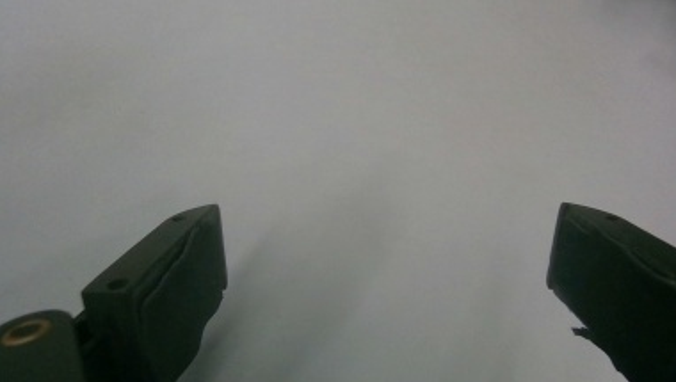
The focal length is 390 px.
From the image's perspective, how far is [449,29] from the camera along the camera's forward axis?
21.3cm

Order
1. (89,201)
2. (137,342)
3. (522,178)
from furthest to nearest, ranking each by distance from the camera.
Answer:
1. (522,178)
2. (89,201)
3. (137,342)

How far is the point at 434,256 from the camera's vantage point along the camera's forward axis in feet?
0.494

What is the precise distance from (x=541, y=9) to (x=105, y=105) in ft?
0.840

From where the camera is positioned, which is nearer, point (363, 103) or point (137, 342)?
point (137, 342)

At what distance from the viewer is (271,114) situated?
0.158 metres

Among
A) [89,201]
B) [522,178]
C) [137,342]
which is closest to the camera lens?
[137,342]

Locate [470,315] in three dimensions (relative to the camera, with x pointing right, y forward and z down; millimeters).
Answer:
(50, 144, 47)

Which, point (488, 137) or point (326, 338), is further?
point (488, 137)

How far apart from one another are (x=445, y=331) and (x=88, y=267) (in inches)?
4.73

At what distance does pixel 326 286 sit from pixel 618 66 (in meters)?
0.244

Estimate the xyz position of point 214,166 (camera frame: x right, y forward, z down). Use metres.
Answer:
(-0.045, 0.142, -0.009)

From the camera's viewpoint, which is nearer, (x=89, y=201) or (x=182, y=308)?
(x=182, y=308)

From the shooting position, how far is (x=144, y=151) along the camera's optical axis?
13.7cm

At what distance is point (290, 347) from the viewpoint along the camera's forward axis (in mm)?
123

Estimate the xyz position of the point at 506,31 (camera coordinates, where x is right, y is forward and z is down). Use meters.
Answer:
(0.100, 0.227, -0.095)

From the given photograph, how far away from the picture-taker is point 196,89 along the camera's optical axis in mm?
154

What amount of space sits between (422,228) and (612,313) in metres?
0.085

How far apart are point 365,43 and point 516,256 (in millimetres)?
121

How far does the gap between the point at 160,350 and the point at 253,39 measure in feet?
0.464

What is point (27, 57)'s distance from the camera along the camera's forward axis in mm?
140

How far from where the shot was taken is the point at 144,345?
0.206 ft

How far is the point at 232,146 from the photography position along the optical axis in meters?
0.147
